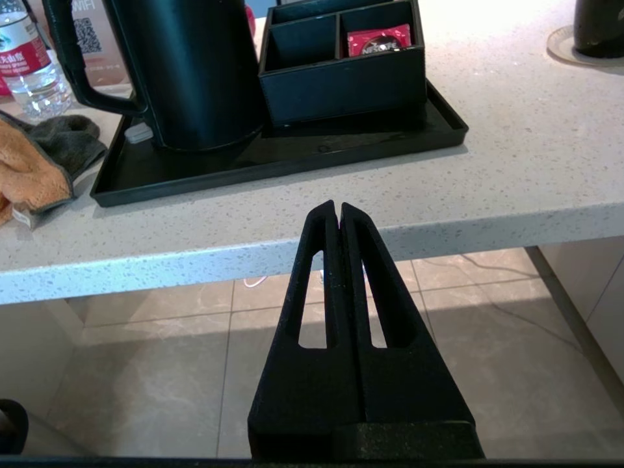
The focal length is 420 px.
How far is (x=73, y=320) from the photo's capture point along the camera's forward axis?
1.377 meters

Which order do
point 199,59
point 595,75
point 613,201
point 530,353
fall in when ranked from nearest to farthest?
1. point 613,201
2. point 199,59
3. point 595,75
4. point 530,353

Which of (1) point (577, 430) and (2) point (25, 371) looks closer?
(1) point (577, 430)

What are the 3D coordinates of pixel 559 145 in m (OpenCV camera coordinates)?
(0.232, -0.083, 0.398)

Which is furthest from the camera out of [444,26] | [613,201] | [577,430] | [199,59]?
[577,430]

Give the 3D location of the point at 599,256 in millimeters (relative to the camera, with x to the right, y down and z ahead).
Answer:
(702, 55, 1034)

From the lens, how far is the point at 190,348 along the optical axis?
1.312 meters

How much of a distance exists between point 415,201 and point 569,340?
105.0 cm

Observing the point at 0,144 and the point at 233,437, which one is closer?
the point at 0,144

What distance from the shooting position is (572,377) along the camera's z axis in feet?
3.561

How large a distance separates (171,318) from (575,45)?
4.218 ft

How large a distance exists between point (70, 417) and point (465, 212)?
1.326 metres

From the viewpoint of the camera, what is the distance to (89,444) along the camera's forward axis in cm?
115.0

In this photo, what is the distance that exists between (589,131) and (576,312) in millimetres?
991

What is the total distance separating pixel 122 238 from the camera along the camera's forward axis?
0.377 m

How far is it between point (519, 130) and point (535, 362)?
3.025 feet

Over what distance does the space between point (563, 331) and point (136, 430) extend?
1.226 meters

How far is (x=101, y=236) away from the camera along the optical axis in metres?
0.382

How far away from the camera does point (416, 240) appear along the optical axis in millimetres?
357

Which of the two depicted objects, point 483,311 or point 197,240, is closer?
point 197,240

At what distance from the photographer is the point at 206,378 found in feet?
4.063

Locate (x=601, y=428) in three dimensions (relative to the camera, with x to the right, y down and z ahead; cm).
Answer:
(68.5, 46.1, 99.3)

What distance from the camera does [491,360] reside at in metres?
1.147
